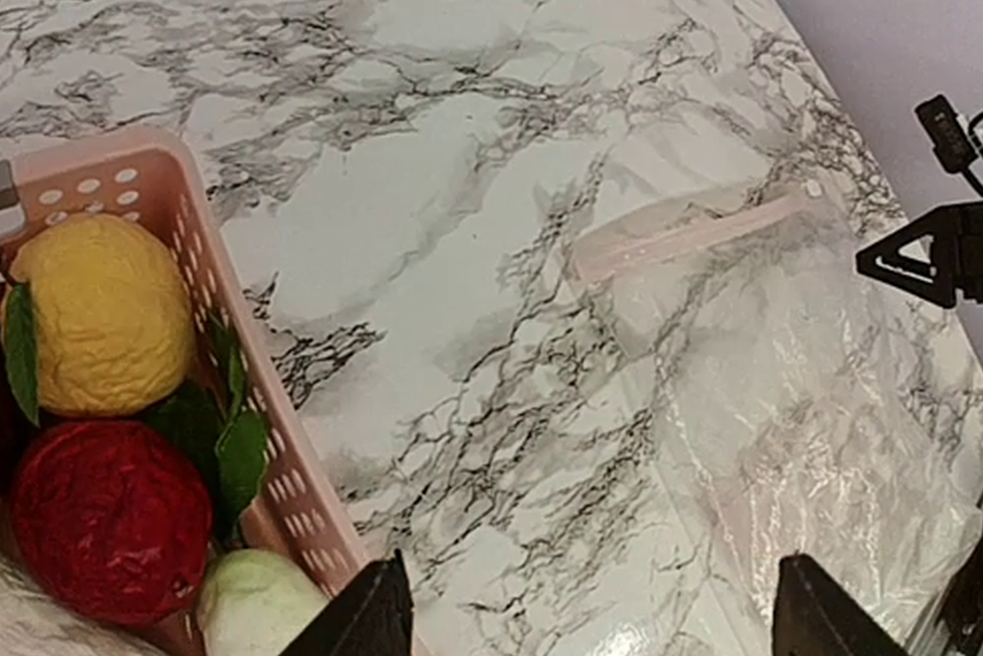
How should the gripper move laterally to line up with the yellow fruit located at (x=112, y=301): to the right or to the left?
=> left
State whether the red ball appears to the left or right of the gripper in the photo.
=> left
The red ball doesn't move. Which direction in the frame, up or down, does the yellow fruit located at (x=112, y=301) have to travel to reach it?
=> down
